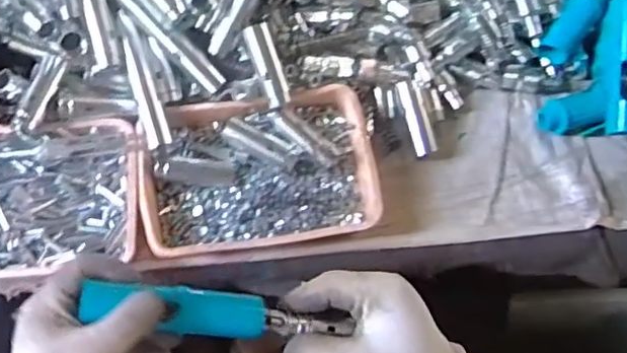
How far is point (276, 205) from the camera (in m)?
0.51
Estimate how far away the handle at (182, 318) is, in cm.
38.9
